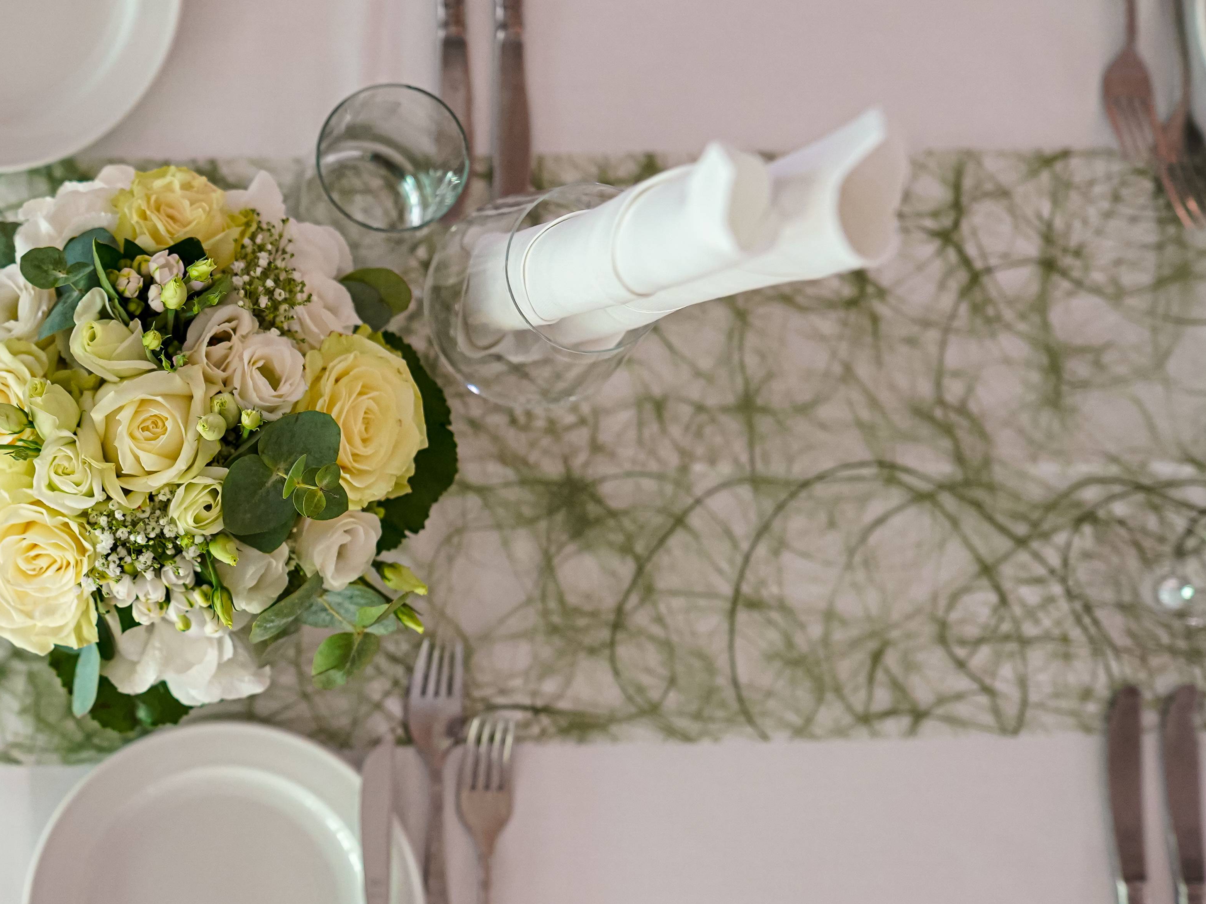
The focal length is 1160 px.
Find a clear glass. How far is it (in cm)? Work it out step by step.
Position in the image: (525, 346)
Edges: (491, 206), (533, 408)
Span in the image = √((533 − 491)² + (408 − 206)²) = 206 px
Actual span ≈ 9.4 cm
Distance from the camera = focal length × actual span ÷ span in the image = 1160 × 9.4 ÷ 206 = 52.9 cm
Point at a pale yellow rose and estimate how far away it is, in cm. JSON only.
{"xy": [15, 561], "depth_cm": 42.9}
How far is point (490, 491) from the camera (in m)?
0.63
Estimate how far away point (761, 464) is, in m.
0.64
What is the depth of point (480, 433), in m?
0.63
